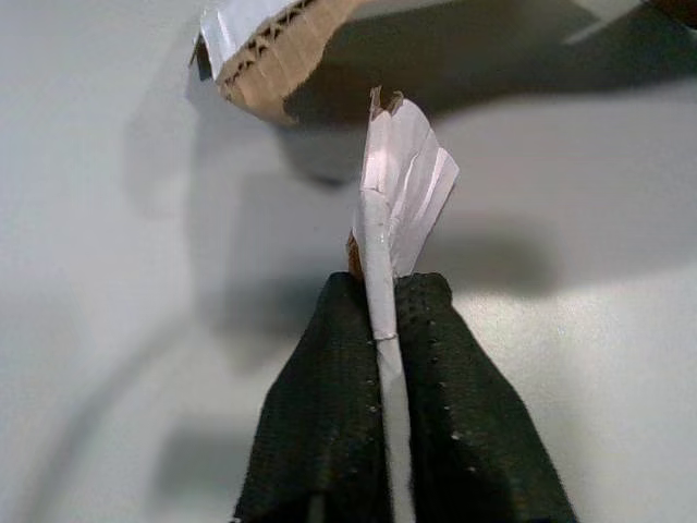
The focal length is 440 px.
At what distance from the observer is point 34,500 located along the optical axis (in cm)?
9.6

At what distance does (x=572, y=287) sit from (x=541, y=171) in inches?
1.61

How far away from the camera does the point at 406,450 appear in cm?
6.4

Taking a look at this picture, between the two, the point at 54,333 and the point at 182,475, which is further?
the point at 54,333

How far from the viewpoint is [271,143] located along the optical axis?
15.7 cm

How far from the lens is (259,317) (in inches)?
4.58

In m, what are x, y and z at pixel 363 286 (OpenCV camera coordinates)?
(0.003, 0.006, 0.083)

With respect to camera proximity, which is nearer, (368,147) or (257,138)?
(368,147)

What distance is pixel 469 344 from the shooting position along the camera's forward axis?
0.219 feet

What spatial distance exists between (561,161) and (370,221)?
0.085 meters

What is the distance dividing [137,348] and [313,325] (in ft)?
0.214

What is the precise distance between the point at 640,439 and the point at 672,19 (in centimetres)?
14.6

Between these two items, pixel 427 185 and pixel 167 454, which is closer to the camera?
pixel 167 454

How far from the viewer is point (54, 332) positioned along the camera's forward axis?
119mm

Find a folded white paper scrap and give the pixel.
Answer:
(398, 190)

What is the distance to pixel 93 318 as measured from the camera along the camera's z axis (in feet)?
0.394

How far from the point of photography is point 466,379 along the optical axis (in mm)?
61

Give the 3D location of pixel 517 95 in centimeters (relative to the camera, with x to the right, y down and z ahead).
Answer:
(6.1, -5.7, 15.4)
